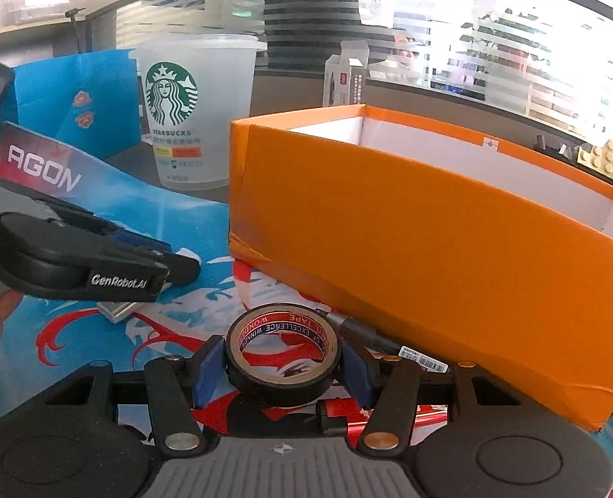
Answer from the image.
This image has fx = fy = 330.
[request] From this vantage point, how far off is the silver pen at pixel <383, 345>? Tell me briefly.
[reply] The depth is 17.9 centimetres.
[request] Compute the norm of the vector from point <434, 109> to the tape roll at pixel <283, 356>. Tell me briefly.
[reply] Roughly 41.1 centimetres in a straight line.
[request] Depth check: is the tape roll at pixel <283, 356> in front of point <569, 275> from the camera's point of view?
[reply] no
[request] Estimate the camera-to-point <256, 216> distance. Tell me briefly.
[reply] That's 21.9 centimetres.
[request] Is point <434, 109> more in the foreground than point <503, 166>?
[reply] no
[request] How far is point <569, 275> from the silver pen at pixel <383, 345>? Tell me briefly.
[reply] 10.6 centimetres or so.
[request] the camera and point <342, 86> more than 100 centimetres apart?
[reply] no
